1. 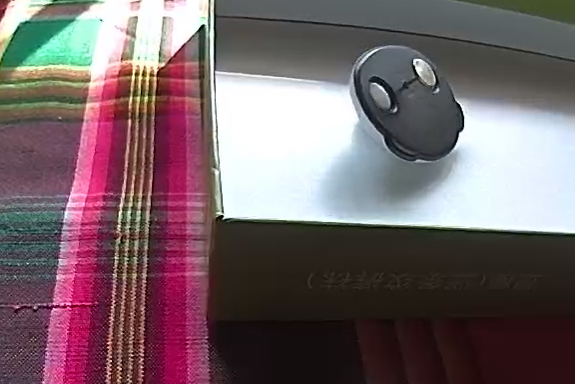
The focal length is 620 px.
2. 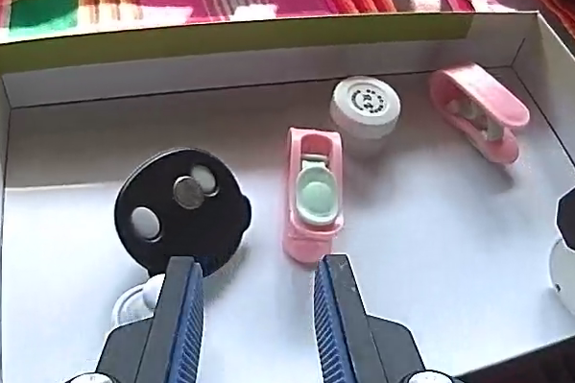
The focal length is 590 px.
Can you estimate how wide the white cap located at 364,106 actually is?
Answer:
2.7 cm
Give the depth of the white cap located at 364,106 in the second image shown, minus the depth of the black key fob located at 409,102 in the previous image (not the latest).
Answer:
3.7 cm
